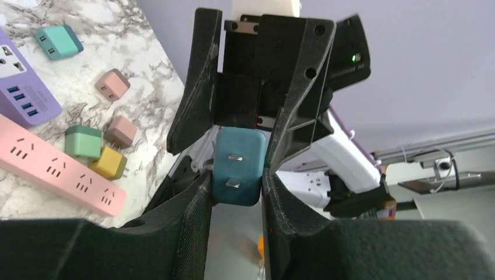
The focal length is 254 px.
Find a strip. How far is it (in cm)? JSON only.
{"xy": [59, 175], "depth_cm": 32.3}
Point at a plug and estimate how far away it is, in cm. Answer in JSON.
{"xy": [238, 166], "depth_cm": 13.1}
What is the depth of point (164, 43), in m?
0.678
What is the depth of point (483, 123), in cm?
67.3
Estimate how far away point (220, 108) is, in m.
0.234
